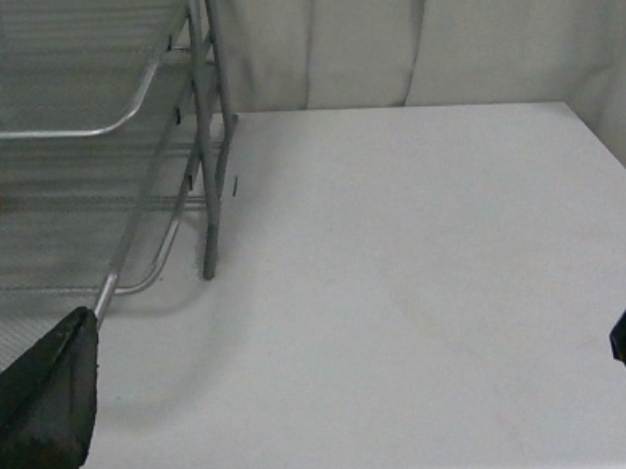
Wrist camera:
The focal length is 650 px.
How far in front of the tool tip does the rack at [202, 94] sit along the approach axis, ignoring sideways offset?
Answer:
383 millimetres.
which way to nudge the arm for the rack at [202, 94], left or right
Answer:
Left.
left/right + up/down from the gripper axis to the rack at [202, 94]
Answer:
Left 72 millimetres, down 132 millimetres.
